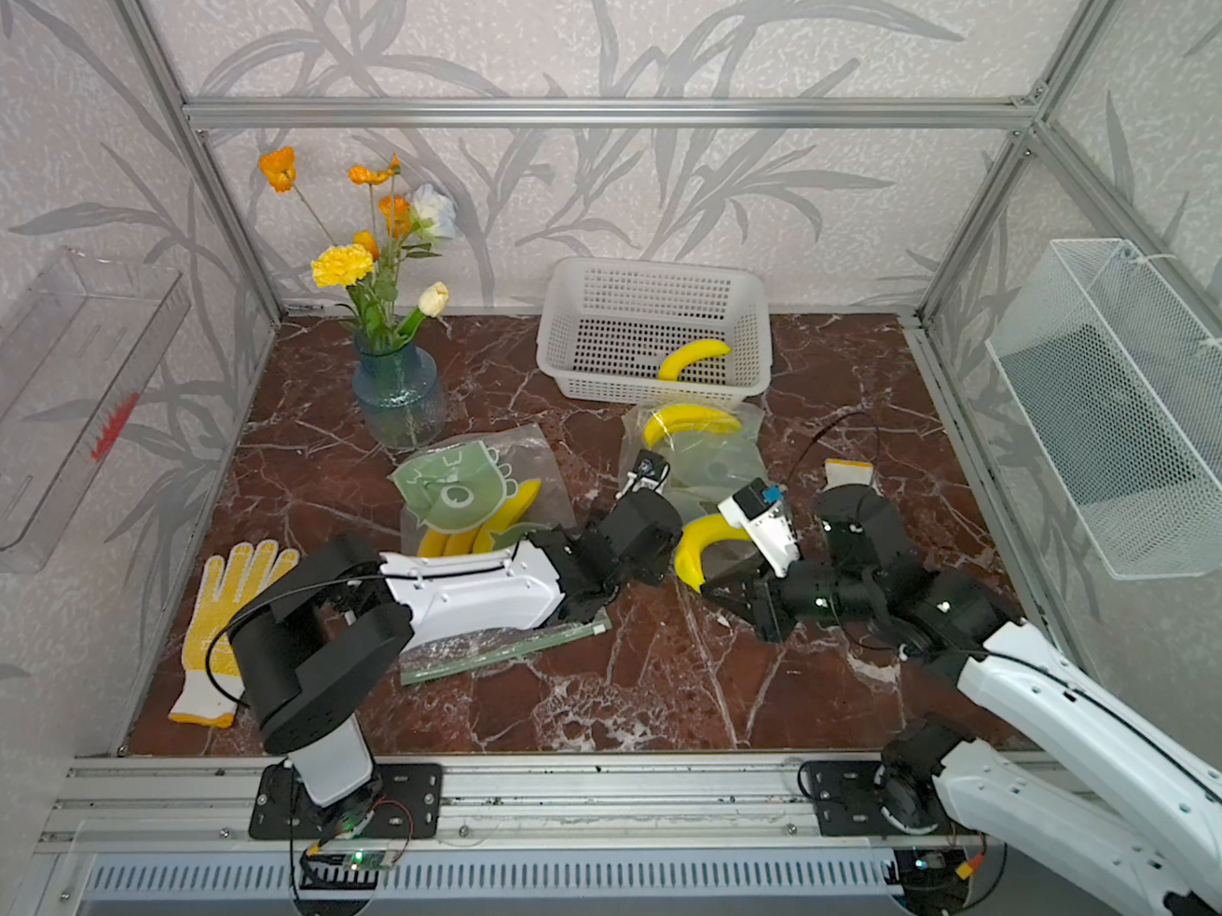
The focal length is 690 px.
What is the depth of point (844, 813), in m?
0.741
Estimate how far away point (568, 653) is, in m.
0.860
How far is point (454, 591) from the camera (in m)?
0.519
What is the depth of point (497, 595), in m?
0.550
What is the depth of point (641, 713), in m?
0.815
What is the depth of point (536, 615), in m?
0.597
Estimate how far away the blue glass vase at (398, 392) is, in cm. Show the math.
Actual size ≈ 12.1 cm
Endpoints: (354, 392), (441, 392)
Size in the image = 441 - 354 = 87 px
Depth = focal length * actual size / size in the image = 690 * 12.1 / 87 = 96.0 cm
